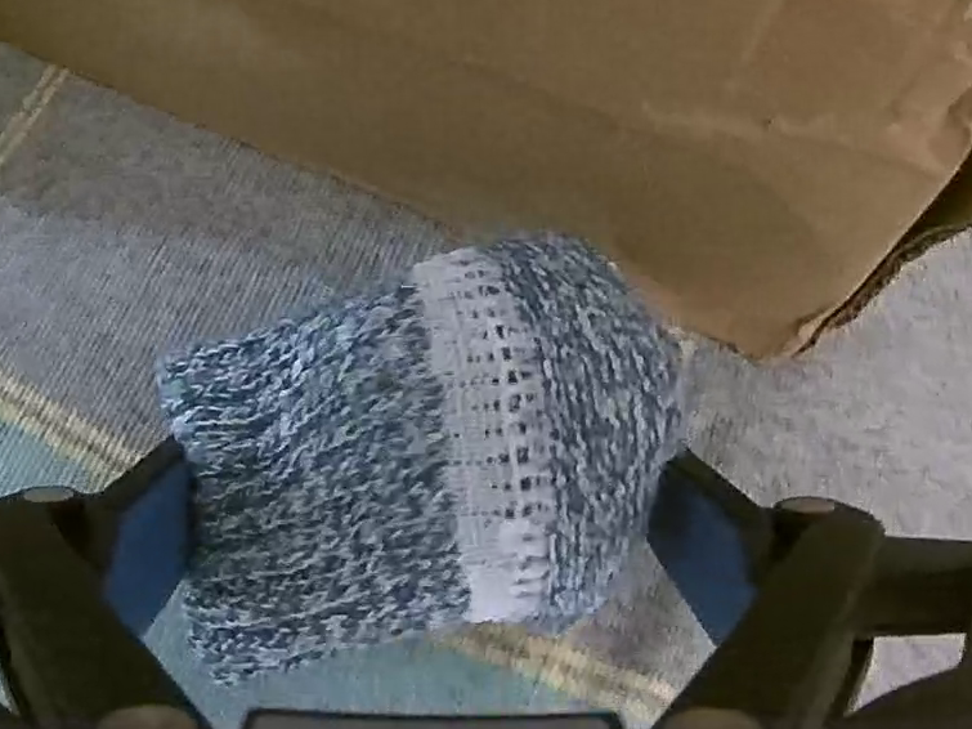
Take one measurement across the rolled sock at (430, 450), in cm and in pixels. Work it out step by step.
Real span ≈ 6.5 cm
Edge pixels: (195, 488), (684, 410)
Span in pixels = √((684 − 195)² + (488 − 410)²) = 495 px
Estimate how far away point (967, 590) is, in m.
0.076
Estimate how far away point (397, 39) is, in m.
0.129
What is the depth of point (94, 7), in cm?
16.5
